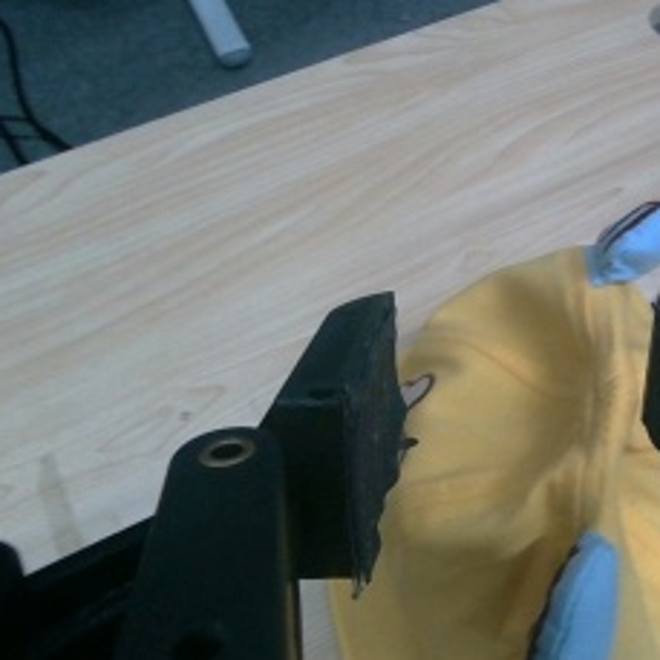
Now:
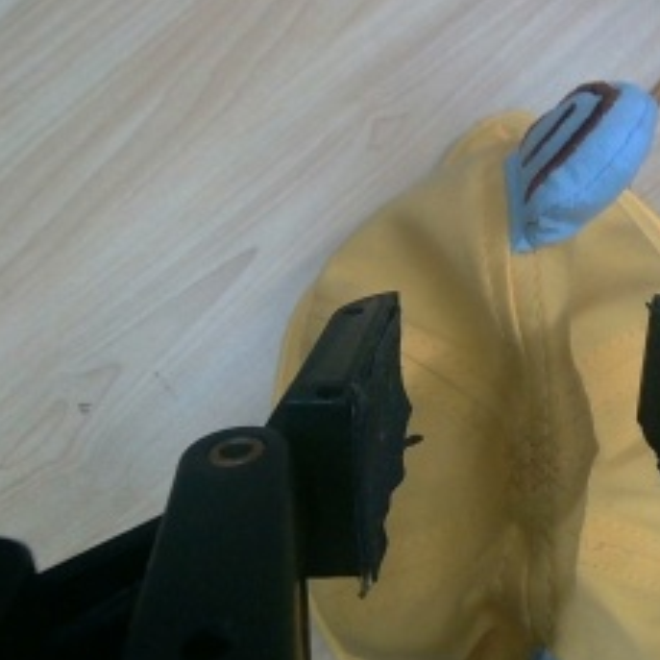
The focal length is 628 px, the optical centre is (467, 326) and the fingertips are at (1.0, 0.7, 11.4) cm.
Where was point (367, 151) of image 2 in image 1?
[459, 271]
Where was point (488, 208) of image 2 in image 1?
[573, 265]
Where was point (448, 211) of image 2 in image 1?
[542, 269]
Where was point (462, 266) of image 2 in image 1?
[551, 295]
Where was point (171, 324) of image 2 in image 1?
[275, 365]
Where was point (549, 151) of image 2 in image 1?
[622, 226]
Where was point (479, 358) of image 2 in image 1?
[551, 363]
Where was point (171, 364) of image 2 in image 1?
[266, 395]
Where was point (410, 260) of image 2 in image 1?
[507, 303]
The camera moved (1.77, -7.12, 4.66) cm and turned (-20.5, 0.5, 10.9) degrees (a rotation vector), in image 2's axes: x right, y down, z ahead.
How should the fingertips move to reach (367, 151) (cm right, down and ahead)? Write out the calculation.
Match in image 1: (459, 271)
Lens distortion: small
Without the rotation = (459, 271) rotated by (20.5, -0.5, -10.9) degrees = (418, 31)
Shift in y = 31 - 151 = -120 px
Pixels from centre = 31 - 326 = -295 px
Depth = (focal length · move down - pixels from centre · move ahead) / shift = (628 · (-7.12) - (-295) · 4.66) / (-120) = (-4471.36 - (-1374.7)) / (-120) = -3096.66 / (-120) = 25.8 cm
Right of the camera = (x - centre x) · depth / focal length = (367 - 467) · 25.8 / 628 = -4.1 cm
Down from the camera = (y - centre y) · depth / focal length = (151 - 326) · 25.8 / 628 = -7.2 cm
Offset = (right, down, depth) - fingertips = (-4.1, -7.2, 25.8) - (1.0, 0.7, 11.4) = (-5.1, -7.9, 14.4) cm
Would the fingertips close on that exact spot? no
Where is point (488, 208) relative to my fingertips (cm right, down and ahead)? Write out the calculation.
Match in image 1: (573, 265)
Lens distortion: small
Without the rotation = (573, 265) rotated by (20.5, -0.5, -10.9) degrees = (541, -1)
Shift in y = -1 - 208 = -209 px
Pixels from centre = -1 - 326 = -327 px
Depth = (focal length · move down - pixels from centre · move ahead) / shift = (628 · (-7.12) - (-327) · 4.66) / (-209) = (-4471.36 - (-1523.82)) / (-209) = -2947.54 / (-209) = 14.1 cm
Right of the camera = (x - centre x) · depth / focal length = (488 - 467) · 14.1 / 628 = 0.5 cm
Down from the camera = (y - centre y) · depth / focal length = (208 - 326) · 14.1 / 628 = -2.6 cm
Offset = (right, down, depth) - fingertips = (0.5, -2.6, 14.1) - (1.0, 0.7, 11.4) = (-0.5, -3.3, 2.7) cm
Would the fingertips close on that exact spot? no
